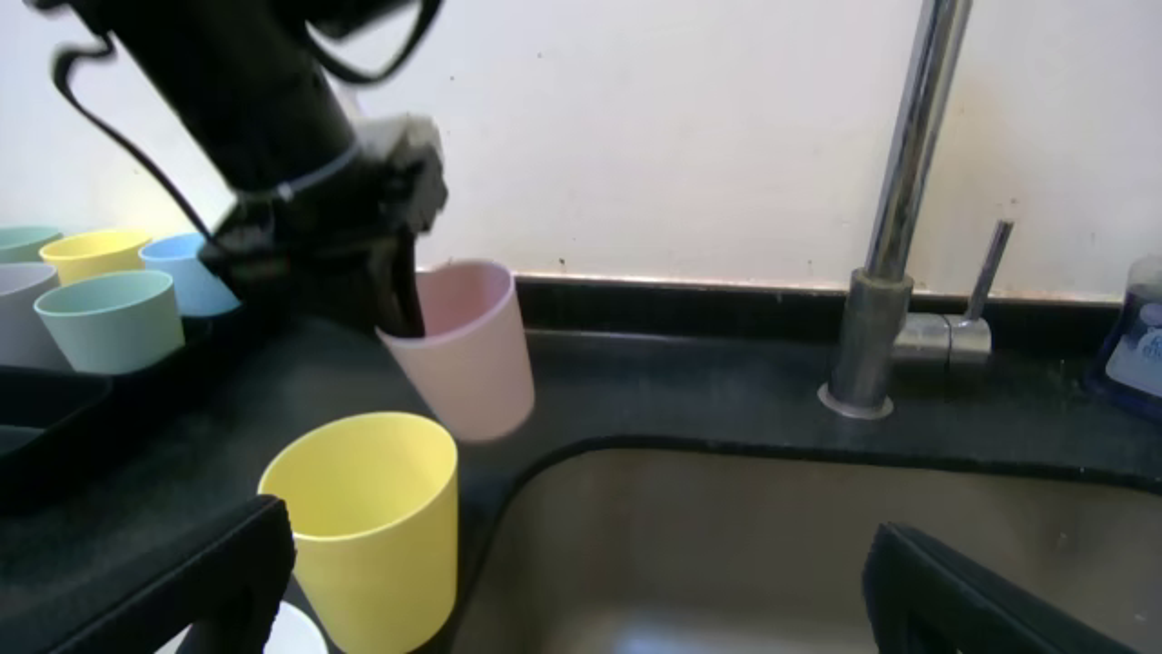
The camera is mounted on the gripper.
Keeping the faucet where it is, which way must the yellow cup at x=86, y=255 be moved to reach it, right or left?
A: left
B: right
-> B
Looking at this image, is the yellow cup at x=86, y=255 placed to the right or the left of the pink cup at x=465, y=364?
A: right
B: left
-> B
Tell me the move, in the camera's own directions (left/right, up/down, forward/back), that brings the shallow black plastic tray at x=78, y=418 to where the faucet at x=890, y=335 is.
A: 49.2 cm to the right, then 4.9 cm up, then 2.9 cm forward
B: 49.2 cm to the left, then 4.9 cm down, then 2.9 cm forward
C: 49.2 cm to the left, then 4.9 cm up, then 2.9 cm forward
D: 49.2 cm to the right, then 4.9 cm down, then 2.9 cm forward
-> A
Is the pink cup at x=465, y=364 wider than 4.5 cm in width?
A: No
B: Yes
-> B
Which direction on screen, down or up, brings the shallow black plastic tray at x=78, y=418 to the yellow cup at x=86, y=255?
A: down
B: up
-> B
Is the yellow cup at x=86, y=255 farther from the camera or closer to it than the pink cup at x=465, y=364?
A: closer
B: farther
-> B
